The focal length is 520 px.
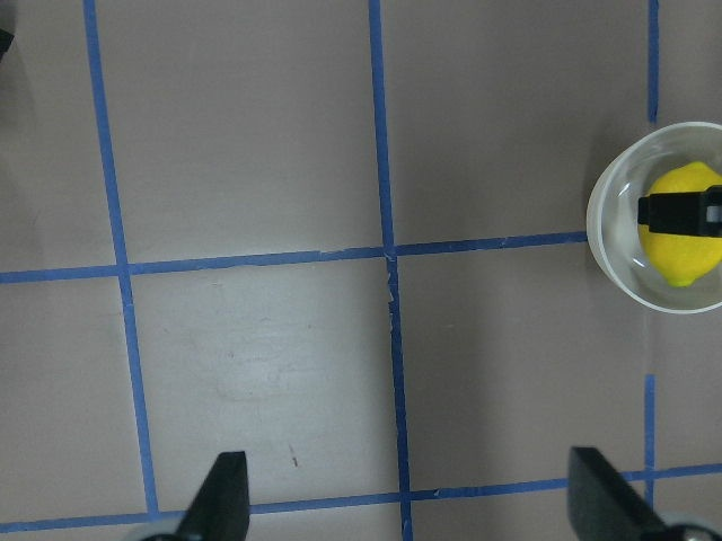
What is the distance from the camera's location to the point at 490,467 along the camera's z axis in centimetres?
50.4

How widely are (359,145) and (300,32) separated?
10.7 centimetres

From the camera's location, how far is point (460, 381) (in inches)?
19.33

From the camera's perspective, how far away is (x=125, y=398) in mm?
481

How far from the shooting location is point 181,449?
1.606 ft

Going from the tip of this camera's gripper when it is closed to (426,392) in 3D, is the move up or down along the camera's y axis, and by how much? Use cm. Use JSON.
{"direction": "down", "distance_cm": 5.5}

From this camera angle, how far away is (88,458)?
1.599ft

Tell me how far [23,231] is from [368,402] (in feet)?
1.127

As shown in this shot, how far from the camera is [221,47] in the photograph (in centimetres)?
44.4

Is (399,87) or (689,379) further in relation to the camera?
(689,379)

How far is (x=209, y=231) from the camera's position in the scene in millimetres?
464

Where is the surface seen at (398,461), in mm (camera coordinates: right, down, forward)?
(33, 180, 499)

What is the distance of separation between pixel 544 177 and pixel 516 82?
0.284 ft

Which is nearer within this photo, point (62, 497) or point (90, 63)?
point (90, 63)

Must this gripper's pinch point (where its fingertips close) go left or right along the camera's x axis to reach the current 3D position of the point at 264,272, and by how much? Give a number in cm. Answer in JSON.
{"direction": "left", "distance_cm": 10.2}

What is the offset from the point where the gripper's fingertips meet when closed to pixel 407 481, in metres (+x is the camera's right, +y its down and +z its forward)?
(0.030, 0.144, 0.342)

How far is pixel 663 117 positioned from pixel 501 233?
17.7cm

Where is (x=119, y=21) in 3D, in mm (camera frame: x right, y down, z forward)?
(-206, -211, 439)

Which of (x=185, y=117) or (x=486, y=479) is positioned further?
(x=486, y=479)

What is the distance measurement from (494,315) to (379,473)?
0.187 m

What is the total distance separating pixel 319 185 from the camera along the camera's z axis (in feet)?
1.515

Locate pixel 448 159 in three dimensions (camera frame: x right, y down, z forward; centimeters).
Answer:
(7.5, -10.0, 46.3)

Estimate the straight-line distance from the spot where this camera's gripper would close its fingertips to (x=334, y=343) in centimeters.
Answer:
32.4

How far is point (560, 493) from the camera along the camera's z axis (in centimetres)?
51.0

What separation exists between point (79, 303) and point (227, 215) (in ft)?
0.509
